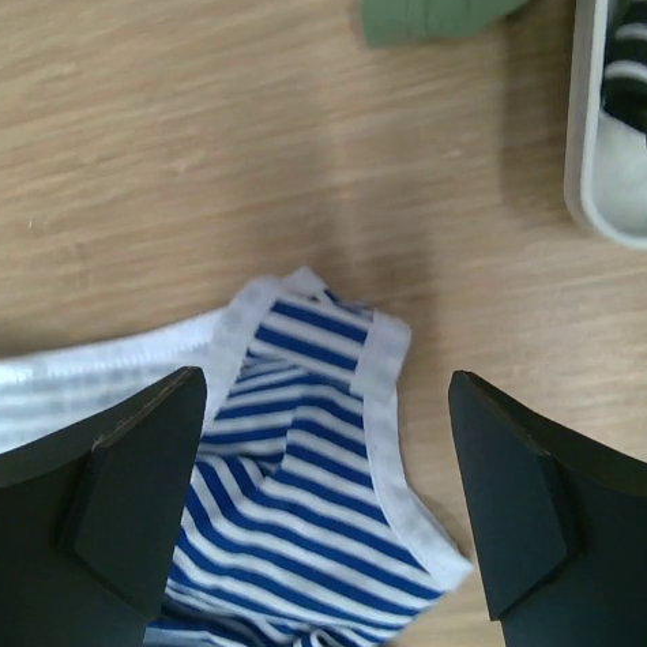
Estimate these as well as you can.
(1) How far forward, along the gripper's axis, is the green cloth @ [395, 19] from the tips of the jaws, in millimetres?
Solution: 103 millimetres.
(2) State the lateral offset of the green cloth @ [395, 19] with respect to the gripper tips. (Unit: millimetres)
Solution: Right by 23 millimetres.
